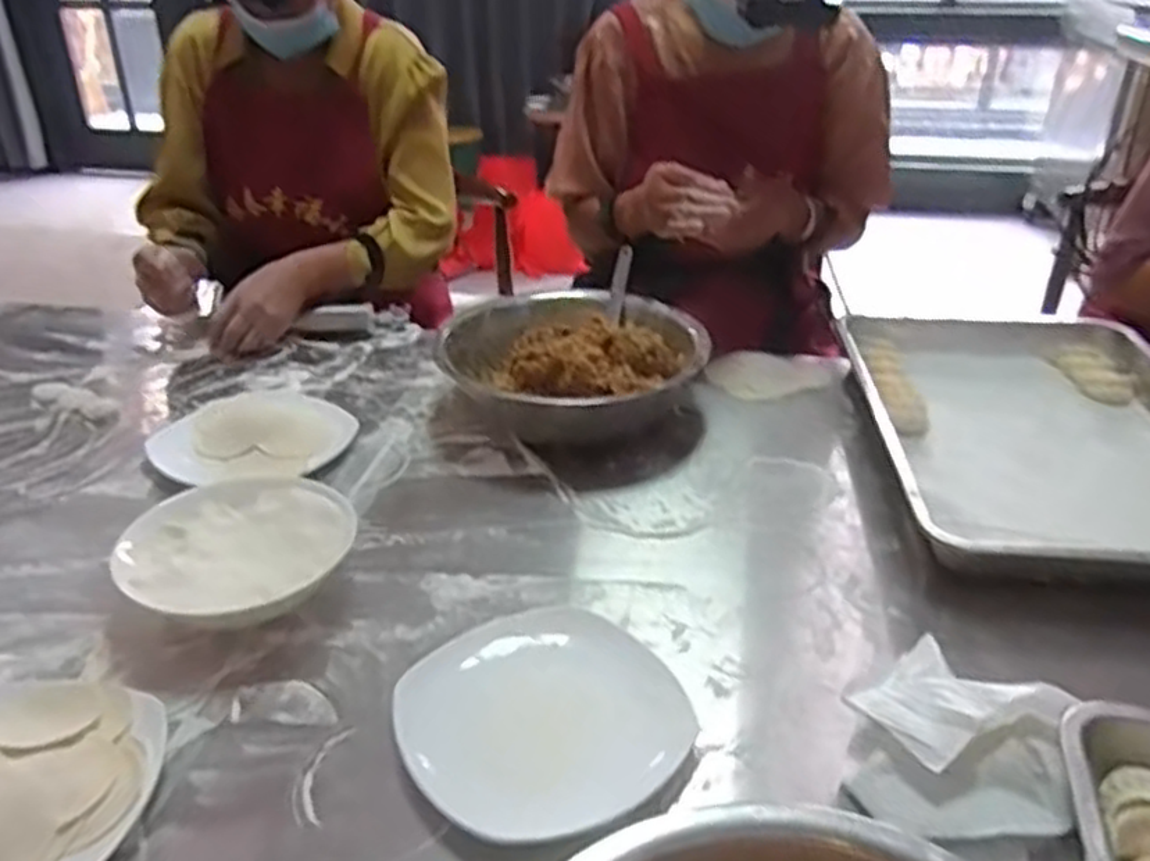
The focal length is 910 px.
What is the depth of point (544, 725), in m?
0.565
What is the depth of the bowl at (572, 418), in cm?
95.6
